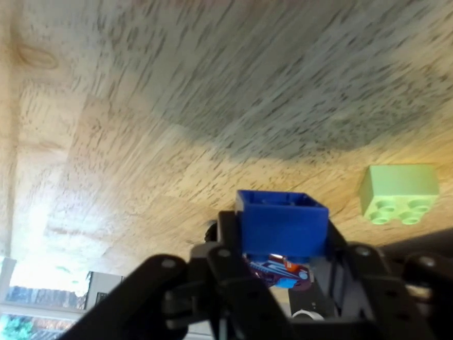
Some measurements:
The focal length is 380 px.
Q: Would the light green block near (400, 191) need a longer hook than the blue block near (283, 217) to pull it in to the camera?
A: Yes.
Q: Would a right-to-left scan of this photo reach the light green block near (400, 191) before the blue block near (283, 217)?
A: Yes.
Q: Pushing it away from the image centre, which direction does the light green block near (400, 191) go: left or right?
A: Right.
